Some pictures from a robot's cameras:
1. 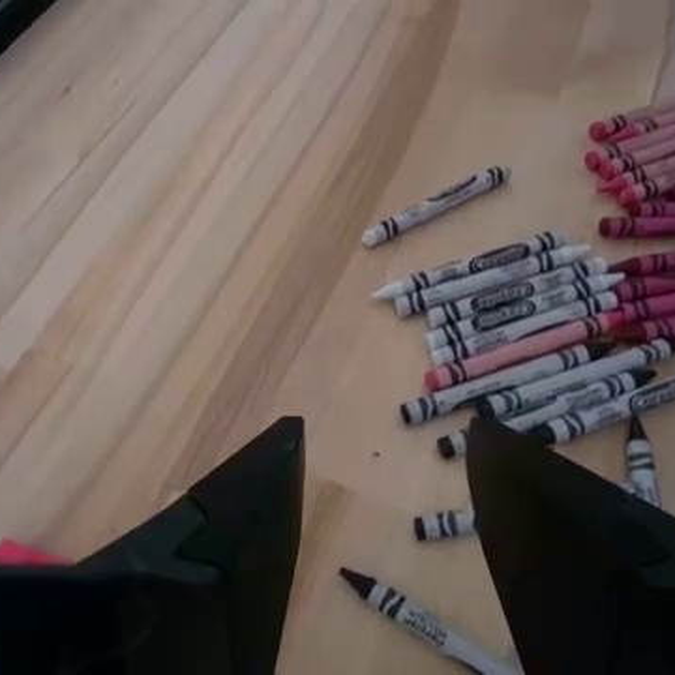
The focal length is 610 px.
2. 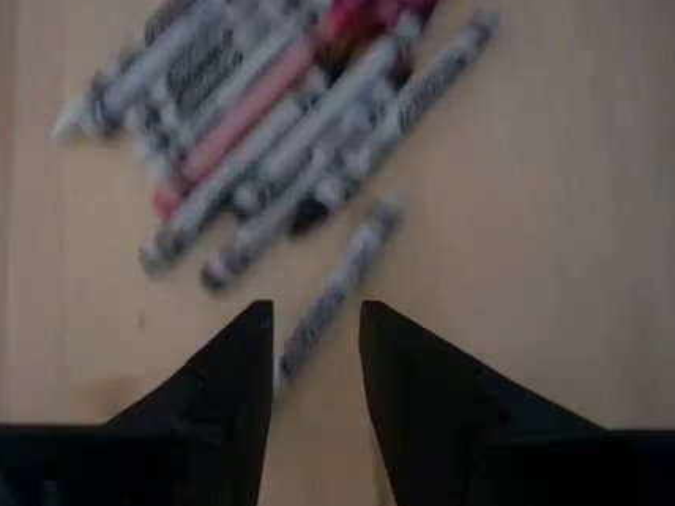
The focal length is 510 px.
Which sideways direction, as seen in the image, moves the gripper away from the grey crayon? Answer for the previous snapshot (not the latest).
left
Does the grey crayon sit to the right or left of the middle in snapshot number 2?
left
